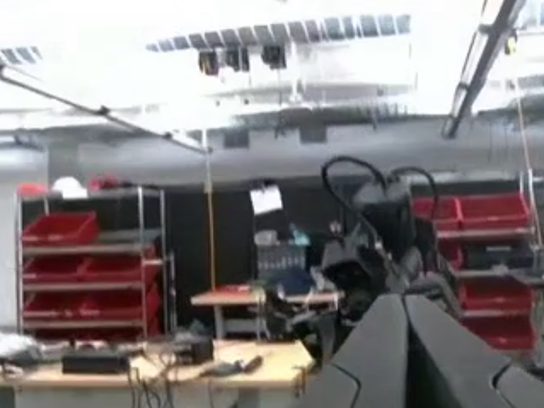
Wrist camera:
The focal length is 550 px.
the point at (x=145, y=297) depth:
19ft
the point at (x=214, y=287)-the point at (x=440, y=53) closer to camera:
the point at (x=440, y=53)
camera depth of the point at (x=137, y=204):
20ft
